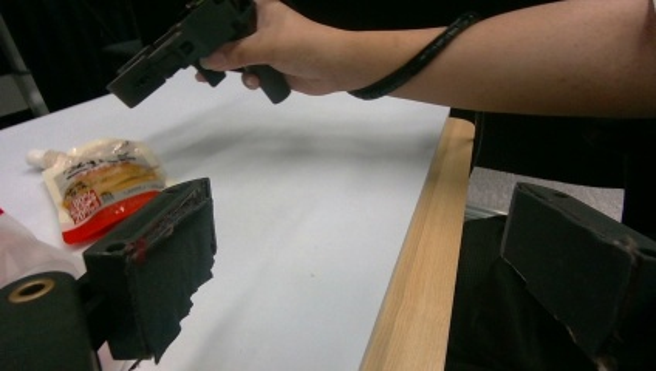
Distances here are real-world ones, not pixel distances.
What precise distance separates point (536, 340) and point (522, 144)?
117.2 cm

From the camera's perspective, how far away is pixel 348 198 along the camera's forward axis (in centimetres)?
30.5

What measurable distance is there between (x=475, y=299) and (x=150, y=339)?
23.9 cm

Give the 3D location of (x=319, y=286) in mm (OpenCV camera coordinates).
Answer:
(-6, 66, 221)

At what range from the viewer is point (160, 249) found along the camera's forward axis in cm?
6.9

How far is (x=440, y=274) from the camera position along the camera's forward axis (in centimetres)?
25.6

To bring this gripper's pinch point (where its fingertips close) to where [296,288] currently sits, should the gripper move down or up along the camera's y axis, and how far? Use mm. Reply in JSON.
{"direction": "down", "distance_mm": 60}

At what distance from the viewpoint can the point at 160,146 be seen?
0.385m

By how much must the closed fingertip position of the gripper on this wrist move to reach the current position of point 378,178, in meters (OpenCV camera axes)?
(0.040, -0.015, 0.220)

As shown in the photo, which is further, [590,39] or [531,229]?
[590,39]

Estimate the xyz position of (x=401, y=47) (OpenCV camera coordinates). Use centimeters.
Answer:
(6.1, -11.6, 28.0)

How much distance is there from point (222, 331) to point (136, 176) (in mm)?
176

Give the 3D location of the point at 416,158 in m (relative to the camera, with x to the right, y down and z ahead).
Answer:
(0.097, -0.030, 0.369)

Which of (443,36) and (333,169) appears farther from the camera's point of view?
(333,169)

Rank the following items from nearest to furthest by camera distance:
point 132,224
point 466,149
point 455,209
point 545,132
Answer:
point 132,224
point 455,209
point 466,149
point 545,132

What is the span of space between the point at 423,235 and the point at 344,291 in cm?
10.6

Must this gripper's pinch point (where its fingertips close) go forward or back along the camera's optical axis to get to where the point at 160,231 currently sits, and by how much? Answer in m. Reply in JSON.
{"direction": "back", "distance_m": 0.043}

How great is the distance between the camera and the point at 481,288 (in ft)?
0.829

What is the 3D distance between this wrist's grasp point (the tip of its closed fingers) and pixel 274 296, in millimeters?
127

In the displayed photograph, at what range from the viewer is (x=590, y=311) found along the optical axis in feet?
0.223

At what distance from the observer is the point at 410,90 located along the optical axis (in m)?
0.298

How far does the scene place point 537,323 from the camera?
207 mm

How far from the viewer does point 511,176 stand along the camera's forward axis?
1.404m

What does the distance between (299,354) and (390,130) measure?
31.0 cm

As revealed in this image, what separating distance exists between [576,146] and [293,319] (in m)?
1.298

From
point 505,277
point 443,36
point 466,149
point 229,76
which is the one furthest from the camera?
point 229,76

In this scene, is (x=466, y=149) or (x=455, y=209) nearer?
(x=455, y=209)
